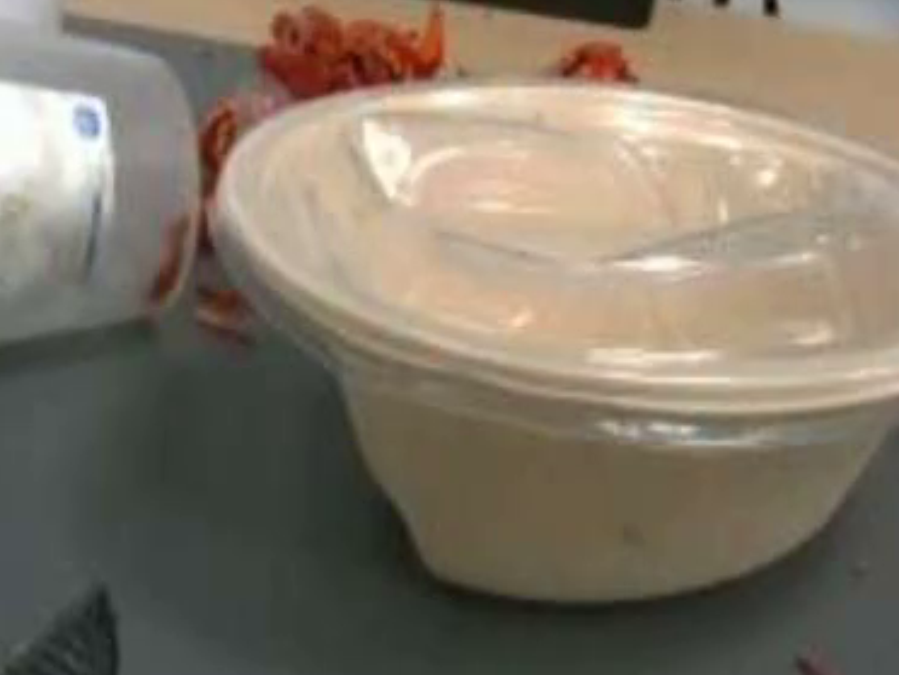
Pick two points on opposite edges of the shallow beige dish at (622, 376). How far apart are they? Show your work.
Real size ≈ 13.2 cm
Opposite edges: (622, 90), (622, 598)
Apparent size = 598 − 90 = 508 px
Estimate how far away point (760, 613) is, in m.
0.29
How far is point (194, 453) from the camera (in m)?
0.31
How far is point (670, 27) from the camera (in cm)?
74.4
